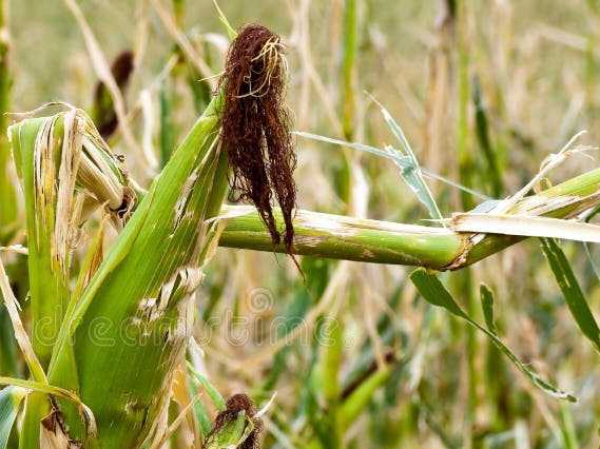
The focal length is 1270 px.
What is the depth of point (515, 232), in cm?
65.5
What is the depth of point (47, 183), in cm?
65.1
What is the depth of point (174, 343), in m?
0.653
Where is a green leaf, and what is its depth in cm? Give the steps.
Position in the image: (446, 301)
Edges: (412, 272), (575, 401)
Size in the image = √((575 - 412)² + (401 - 272)²) = 208 px
Physical size ≈ 11.5 cm
Depth = focal length · physical size / size in the image = 1270 · 11.5 / 208 = 70.2 cm
